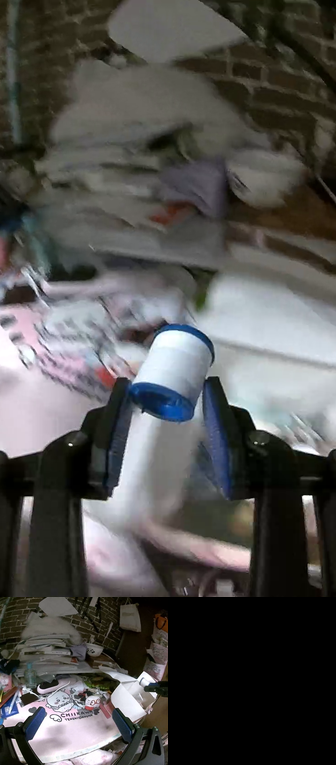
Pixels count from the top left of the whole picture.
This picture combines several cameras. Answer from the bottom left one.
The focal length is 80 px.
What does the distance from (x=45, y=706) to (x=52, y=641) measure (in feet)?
0.908

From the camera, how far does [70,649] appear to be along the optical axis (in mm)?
388

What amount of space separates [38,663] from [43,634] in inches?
6.75

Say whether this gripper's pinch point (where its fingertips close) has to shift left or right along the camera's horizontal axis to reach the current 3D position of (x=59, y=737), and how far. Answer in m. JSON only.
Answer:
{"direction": "left", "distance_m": 0.056}

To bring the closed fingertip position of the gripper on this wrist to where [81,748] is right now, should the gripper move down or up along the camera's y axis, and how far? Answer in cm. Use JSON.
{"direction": "down", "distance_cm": 14.8}

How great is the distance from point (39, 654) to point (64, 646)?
0.136 m

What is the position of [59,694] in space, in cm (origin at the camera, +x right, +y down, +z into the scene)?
(-10.3, 5.6, 31.8)

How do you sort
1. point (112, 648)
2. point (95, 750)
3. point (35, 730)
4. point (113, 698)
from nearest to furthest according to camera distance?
1. point (35, 730)
2. point (95, 750)
3. point (113, 698)
4. point (112, 648)

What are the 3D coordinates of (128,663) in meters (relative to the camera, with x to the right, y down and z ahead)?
(0.443, -0.179, 0.686)

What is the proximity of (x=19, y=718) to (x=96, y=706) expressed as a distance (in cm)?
28.1

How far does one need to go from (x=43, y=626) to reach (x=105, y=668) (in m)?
0.413

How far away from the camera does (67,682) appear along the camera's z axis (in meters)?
0.355

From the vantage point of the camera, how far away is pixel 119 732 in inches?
9.35

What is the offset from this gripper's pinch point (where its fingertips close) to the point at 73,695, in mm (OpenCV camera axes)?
(-35, 23, 211)

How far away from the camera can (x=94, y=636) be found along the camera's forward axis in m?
0.654

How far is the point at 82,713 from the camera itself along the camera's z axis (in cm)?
27.7

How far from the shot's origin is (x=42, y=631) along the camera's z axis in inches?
12.51

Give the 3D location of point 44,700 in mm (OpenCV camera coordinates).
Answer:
(-150, 71, 265)

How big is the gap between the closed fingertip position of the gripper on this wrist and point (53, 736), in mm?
140

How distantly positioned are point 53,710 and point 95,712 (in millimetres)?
161

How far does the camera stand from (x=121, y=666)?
0.773 meters

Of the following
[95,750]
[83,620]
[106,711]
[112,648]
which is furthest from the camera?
[112,648]

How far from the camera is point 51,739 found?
0.158 meters

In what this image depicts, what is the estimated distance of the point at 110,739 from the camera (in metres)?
0.206

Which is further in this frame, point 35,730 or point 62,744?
point 62,744

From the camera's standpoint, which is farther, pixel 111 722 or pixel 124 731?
pixel 111 722
